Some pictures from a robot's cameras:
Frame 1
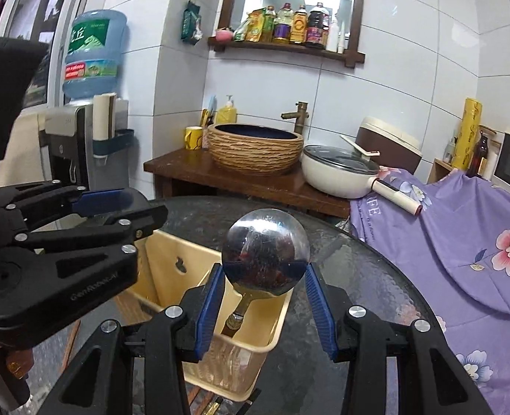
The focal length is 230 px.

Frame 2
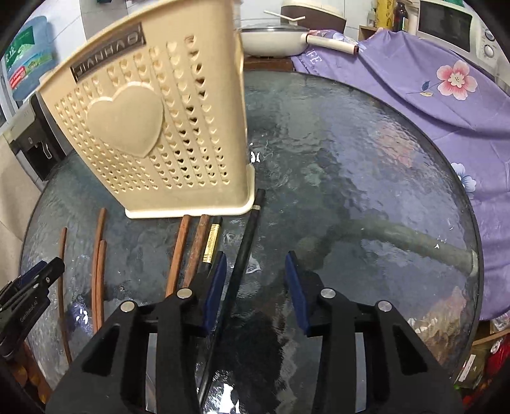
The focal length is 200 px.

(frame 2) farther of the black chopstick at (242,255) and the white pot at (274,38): white pot
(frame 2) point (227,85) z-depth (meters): 0.080
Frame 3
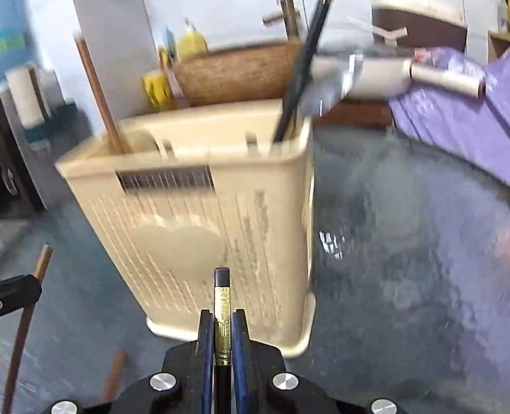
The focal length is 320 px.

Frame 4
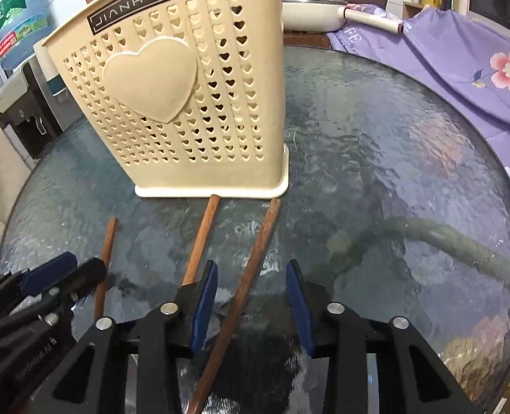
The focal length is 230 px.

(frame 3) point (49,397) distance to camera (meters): 0.186
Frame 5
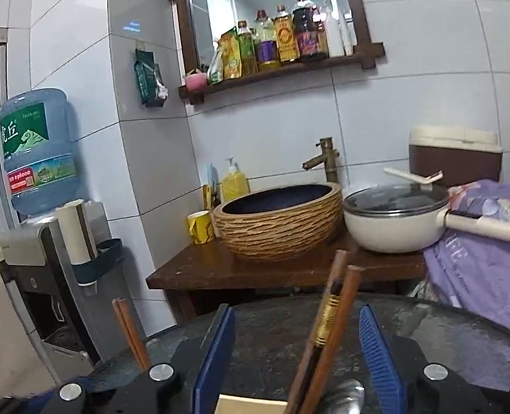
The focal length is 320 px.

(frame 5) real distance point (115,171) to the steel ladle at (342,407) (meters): 0.970
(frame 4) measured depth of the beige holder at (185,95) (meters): 0.101
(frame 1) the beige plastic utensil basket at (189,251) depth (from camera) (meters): 0.190
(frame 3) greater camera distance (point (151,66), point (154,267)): point (151,66)
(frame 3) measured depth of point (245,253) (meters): 0.161
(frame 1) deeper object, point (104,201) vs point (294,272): point (104,201)
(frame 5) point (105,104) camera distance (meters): 0.907
